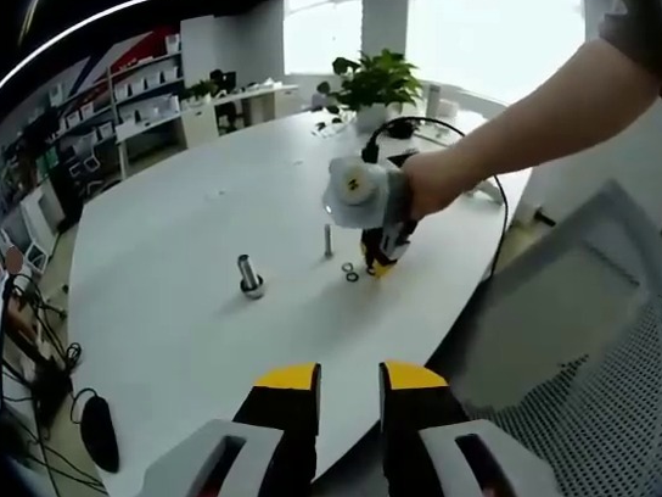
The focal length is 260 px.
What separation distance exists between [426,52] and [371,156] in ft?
8.651

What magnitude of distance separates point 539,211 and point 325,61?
10.780ft

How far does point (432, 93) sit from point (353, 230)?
980 millimetres

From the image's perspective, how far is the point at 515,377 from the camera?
200 mm

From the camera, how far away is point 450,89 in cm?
192.1

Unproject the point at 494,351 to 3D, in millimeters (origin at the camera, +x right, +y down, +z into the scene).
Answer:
(198, 126, 251)

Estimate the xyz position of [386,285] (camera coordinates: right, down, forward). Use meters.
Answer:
(0.080, 0.054, 0.365)

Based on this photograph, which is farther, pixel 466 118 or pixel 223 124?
pixel 223 124

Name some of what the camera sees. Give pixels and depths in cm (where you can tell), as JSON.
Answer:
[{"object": "slim stud", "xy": [327, 240], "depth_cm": 39.5}, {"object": "washers", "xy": [351, 273], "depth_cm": 38.7}, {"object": "potted plant", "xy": [374, 81], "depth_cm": 80.7}, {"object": "mesh chair", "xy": [583, 355]}]

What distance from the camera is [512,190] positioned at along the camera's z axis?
23.60 inches

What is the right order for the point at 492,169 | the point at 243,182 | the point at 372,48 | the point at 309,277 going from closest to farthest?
the point at 492,169, the point at 309,277, the point at 243,182, the point at 372,48

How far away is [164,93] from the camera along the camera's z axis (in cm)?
350.7

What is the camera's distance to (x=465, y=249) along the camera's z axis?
0.418 meters

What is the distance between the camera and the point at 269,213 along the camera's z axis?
1.698 ft

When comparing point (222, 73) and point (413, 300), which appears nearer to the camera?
point (413, 300)

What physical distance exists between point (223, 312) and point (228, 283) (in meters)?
0.056

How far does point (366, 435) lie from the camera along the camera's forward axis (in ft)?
0.712

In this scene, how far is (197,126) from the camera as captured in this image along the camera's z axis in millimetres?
2388
